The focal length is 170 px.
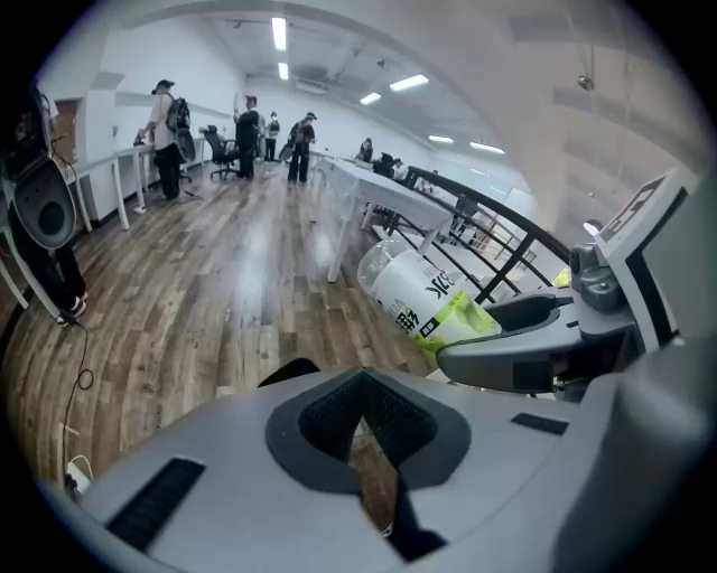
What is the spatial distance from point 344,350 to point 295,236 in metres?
1.240

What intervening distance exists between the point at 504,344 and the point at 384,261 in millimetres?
109

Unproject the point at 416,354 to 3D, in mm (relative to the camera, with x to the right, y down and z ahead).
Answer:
(347, 442, 1028)

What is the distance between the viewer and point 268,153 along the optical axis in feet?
14.133

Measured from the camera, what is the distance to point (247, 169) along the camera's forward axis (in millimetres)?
2543

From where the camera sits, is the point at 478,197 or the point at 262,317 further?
the point at 478,197

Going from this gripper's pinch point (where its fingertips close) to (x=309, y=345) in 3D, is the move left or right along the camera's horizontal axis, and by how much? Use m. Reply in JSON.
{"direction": "left", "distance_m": 0.285}

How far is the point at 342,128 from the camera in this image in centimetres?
461.6

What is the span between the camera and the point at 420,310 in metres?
0.129

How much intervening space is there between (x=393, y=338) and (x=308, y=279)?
73.1 centimetres

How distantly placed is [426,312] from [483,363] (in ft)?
0.179

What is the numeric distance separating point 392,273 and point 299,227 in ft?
6.189

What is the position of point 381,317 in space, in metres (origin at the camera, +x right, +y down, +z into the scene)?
(0.134, 0.221, 1.177)

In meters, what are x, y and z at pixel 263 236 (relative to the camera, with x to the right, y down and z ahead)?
(-0.919, -0.461, 1.423)

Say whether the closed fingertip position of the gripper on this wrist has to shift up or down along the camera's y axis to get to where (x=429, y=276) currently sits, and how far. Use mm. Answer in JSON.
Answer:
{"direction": "up", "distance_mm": 61}

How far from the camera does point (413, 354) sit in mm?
1024

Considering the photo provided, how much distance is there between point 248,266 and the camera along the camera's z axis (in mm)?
1087

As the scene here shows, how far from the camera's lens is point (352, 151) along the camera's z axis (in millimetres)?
5225

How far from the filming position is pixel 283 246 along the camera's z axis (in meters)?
1.412

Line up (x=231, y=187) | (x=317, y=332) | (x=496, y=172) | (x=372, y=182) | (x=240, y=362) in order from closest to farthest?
(x=240, y=362) < (x=372, y=182) < (x=317, y=332) < (x=231, y=187) < (x=496, y=172)

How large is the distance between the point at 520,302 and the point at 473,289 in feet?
13.392

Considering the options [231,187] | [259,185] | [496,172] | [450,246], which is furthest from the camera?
[496,172]

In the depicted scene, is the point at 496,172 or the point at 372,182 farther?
the point at 496,172

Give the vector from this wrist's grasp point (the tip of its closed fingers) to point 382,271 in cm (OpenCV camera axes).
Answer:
(1.0, -6.6, 3.6)

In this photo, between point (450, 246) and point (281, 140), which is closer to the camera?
point (450, 246)

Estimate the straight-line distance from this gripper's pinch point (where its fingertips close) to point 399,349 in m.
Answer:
0.997

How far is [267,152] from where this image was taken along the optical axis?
13.974 ft
